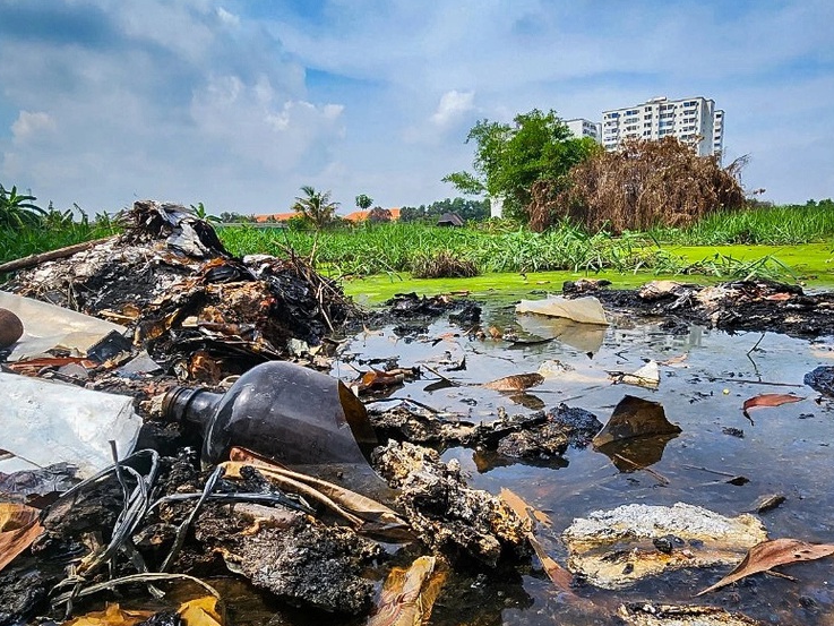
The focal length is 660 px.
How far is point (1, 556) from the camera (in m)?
0.491
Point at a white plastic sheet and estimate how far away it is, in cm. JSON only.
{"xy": [34, 416], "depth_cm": 66.5}
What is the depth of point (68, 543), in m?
0.525
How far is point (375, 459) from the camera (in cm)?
65.1
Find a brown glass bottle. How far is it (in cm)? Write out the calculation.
Location: (277, 417)
Endpoints: (162, 406), (371, 429)
Apparent size = sqrt((371 - 162)^2 + (429 - 406)^2) = 210 px
True size ≈ 20.2 cm
Distance = focal length * true size / apparent size = 660 * 20.2 / 210 = 63.5 cm
